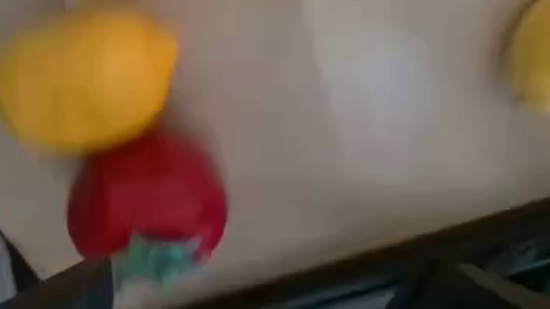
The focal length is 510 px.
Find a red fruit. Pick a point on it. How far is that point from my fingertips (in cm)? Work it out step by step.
Where the fingertips would meet: pixel (288, 279), depth ≈ 10.9 cm
Red fruit: pixel (146, 204), depth ≈ 20.3 cm
Ahead = object depth − fingertip depth = 20.3 − 10.9 = 9.4 cm
Right of the fingertips ≈ -4.8 cm
Down from the fingertips ≈ -1.4 cm
Straight-line distance = √(ahead² + right² + down²) = √(9.4² + (-4.8)² + (-1.4)²) = 10.6 cm
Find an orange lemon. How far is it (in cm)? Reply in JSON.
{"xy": [84, 75], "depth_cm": 17.9}
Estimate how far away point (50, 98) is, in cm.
18.1
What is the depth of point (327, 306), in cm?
28.8
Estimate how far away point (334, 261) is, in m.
0.293
